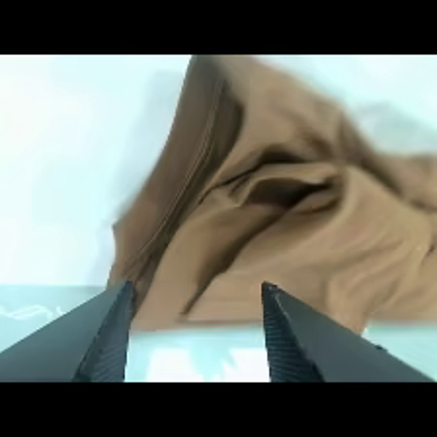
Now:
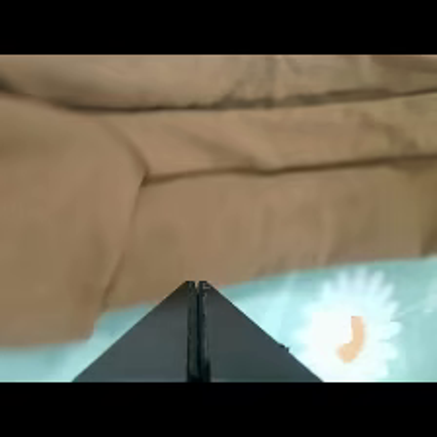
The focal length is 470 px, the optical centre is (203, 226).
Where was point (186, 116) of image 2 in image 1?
out of view
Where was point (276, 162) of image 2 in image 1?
out of view
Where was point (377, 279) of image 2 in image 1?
out of view
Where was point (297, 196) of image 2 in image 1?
out of view
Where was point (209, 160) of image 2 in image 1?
out of view
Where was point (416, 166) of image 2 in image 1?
out of view
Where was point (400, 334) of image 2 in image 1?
out of view
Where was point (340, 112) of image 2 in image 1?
out of view
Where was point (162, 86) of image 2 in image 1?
out of view
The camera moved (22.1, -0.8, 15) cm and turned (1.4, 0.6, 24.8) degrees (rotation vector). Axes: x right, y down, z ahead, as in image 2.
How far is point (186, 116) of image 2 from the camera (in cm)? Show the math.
Match in image 1: out of view, so can't triangulate
Depth by eye ≈ 29.2 cm
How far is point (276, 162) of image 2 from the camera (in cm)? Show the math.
Match in image 1: out of view, so can't triangulate
Depth by eye ≈ 32.9 cm
